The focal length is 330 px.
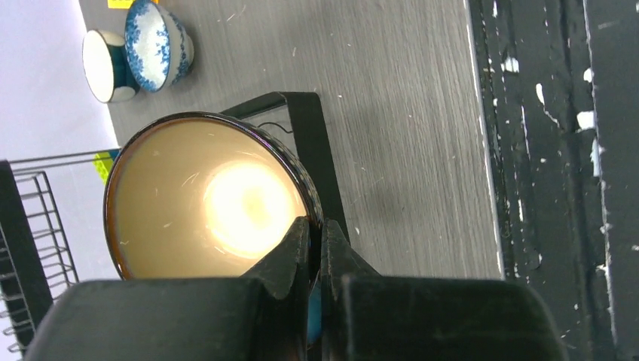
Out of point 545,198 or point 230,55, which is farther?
point 230,55

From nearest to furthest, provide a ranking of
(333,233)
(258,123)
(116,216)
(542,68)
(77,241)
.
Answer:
(333,233) < (116,216) < (542,68) < (258,123) < (77,241)

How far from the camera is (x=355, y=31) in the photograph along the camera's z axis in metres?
0.307

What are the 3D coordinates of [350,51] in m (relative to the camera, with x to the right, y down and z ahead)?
(0.030, -0.128, 0.315)

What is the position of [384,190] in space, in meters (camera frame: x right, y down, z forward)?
(0.066, 0.008, 0.326)

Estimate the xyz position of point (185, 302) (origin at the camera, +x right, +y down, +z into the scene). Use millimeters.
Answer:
(-13, 12, 32)

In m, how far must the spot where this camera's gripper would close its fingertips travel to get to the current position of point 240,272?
0.064

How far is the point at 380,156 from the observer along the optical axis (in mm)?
321

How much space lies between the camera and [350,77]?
321 millimetres

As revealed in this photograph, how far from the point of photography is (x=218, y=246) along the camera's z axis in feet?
0.621

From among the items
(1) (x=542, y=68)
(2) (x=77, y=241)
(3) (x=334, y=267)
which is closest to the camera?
(3) (x=334, y=267)

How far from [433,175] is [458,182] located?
22 mm

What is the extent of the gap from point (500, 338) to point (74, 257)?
79.5 centimetres

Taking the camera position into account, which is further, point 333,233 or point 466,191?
point 466,191

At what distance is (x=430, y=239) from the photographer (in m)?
0.308

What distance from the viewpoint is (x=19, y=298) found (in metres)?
0.289

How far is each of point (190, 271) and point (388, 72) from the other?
0.765 ft

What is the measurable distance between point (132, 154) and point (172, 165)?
0.019 meters

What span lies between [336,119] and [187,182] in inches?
7.84

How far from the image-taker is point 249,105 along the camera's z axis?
13.10 inches

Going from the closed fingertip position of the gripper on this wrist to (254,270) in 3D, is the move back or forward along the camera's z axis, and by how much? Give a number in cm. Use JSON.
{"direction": "back", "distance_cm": 6.8}

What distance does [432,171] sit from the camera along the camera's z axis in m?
0.292

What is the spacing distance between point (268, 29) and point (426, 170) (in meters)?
0.238

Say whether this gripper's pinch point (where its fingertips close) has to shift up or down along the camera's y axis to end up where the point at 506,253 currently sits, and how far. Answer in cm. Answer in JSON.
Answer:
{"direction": "down", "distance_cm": 4.2}

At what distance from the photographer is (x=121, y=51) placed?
0.499 meters

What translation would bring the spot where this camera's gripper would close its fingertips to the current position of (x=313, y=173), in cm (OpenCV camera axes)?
(-0.4, -2.7, 17.6)

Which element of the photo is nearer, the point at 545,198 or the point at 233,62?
the point at 545,198
